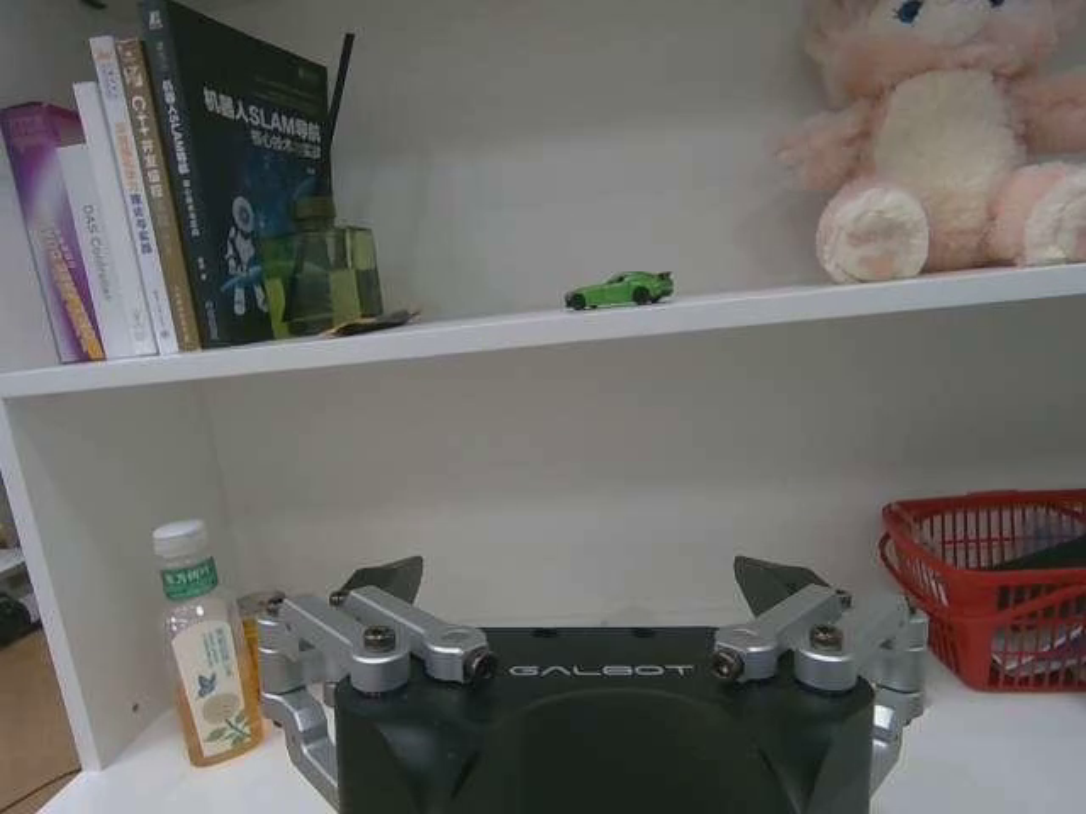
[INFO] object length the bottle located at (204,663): 20.8 cm
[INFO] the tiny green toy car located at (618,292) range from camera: 48.9 cm
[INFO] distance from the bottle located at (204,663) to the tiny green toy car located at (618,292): 44.9 cm
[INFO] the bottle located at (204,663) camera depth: 54.5 cm
